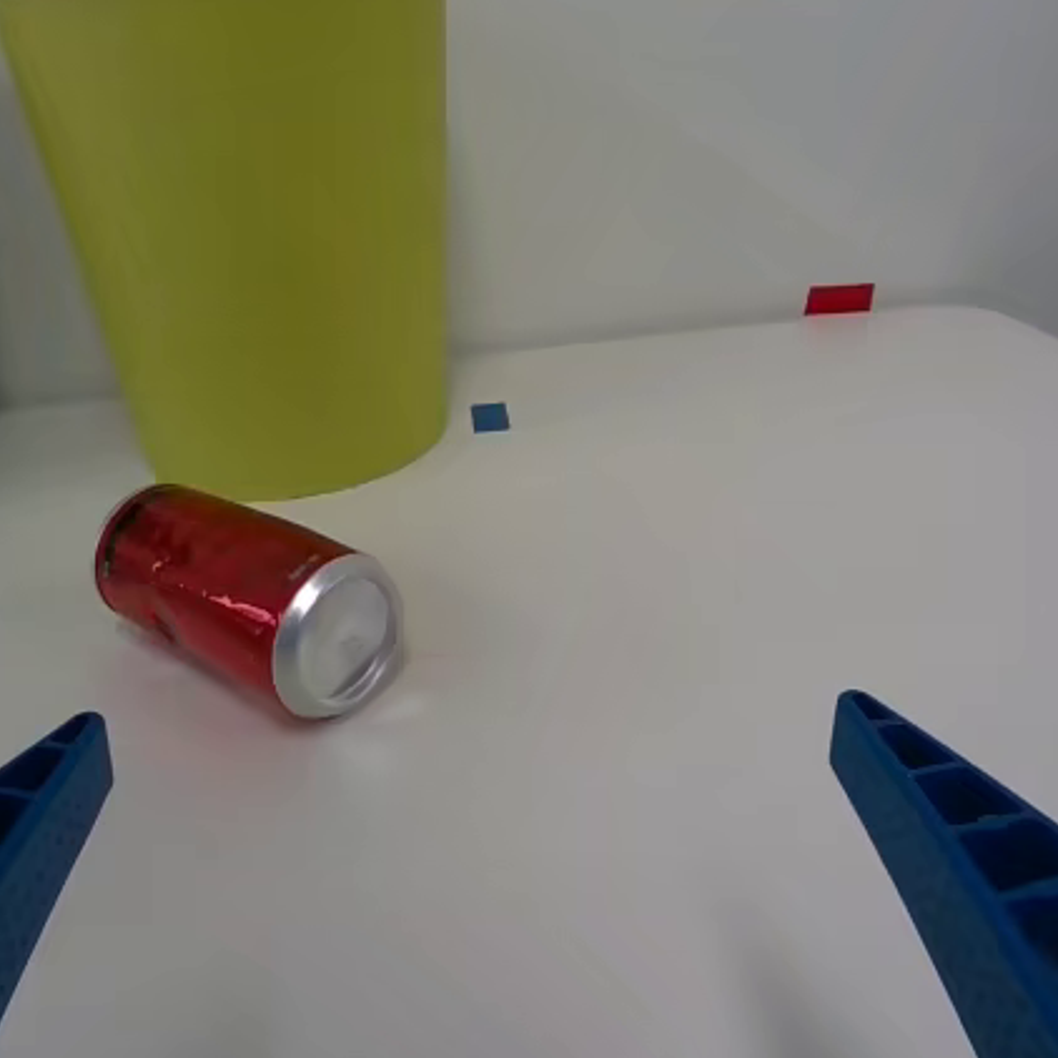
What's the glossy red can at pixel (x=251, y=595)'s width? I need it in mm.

54

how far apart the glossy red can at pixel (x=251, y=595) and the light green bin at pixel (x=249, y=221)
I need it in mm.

167

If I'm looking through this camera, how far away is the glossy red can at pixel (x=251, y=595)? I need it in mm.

294

